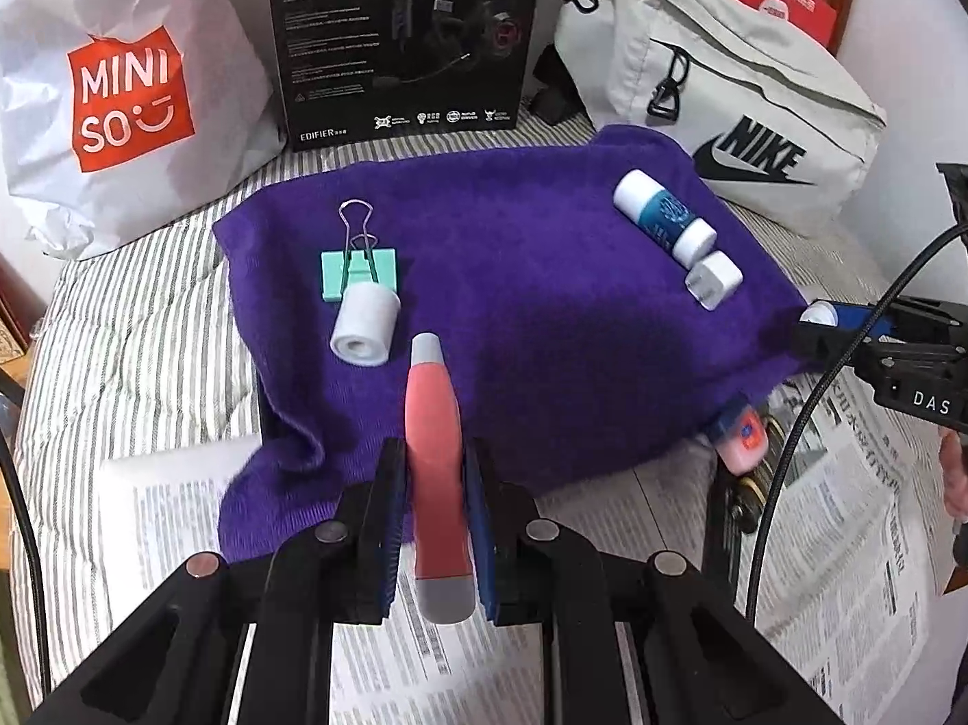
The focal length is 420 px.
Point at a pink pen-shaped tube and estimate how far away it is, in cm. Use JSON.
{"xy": [445, 598], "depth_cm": 9.7}
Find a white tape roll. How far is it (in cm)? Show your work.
Position in the image: (369, 308)
Endpoints: (355, 364), (376, 282)
Apparent size = sqrt((376 - 355)**2 + (364 - 282)**2) = 85 px
True size ~ 4.1 cm
Depth = focal length * true size / apparent size = 420 * 4.1 / 85 = 20.3 cm
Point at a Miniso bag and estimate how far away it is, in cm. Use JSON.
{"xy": [133, 92], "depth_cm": 16.5}
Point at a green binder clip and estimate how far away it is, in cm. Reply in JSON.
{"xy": [354, 265], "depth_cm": 22.5}
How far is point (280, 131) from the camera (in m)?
0.315
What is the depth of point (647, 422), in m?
0.195
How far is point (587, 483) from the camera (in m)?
0.182
